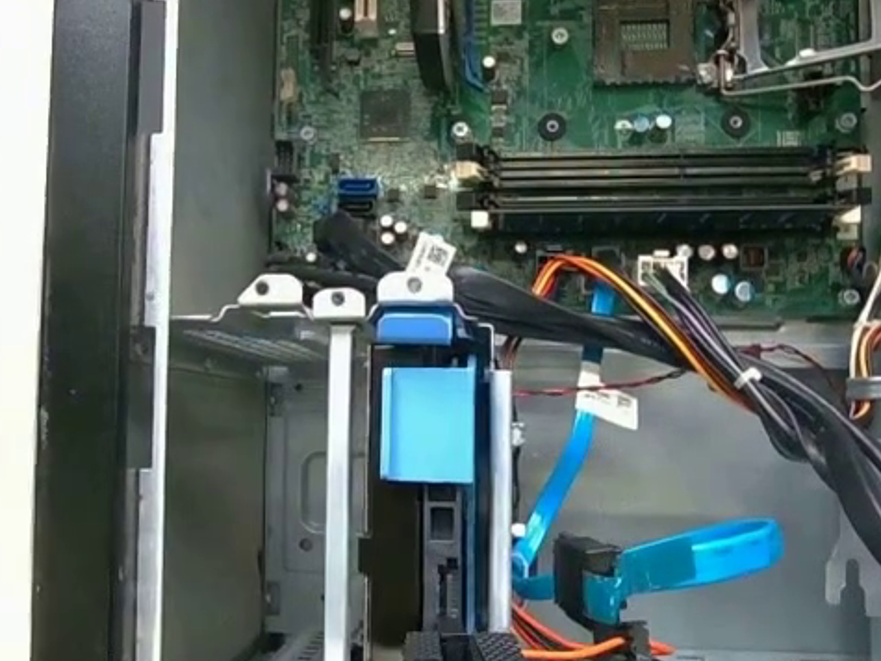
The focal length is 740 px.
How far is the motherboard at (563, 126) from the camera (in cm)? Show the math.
Real size ≈ 24.3 cm
Opposite edges: (277, 126), (863, 126)
Size in pixels = 863 − 277 = 586 px
Depth = focal length × real size ÷ size in pixels = 740 × 24.3 ÷ 586 = 30.7 cm
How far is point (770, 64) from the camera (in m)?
0.30
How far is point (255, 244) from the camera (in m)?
0.29
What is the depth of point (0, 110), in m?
0.36
